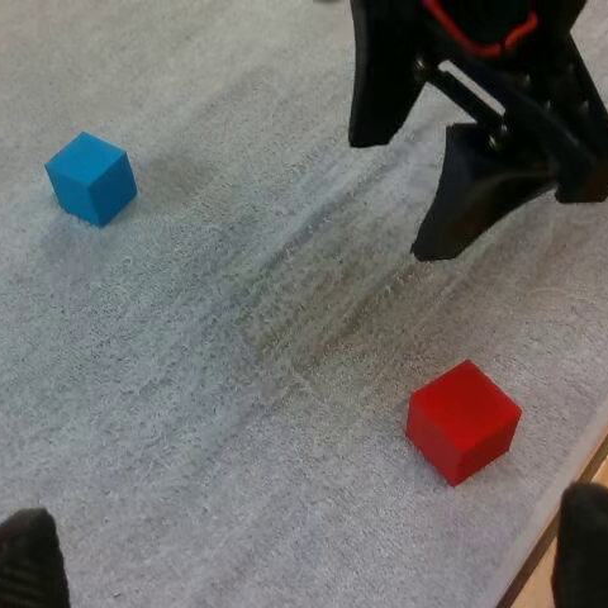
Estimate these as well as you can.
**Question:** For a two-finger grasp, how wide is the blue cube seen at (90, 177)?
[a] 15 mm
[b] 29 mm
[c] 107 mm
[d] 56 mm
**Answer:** [d]

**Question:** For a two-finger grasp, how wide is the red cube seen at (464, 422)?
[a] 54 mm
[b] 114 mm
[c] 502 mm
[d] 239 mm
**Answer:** [a]

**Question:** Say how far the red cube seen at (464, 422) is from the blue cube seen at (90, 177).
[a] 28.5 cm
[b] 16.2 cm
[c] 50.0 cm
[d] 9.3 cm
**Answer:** [a]

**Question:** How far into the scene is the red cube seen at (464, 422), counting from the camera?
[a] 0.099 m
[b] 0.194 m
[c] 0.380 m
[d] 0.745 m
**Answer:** [c]

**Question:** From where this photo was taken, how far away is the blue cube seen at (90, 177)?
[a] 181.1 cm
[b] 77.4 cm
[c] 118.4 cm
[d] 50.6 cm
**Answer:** [d]

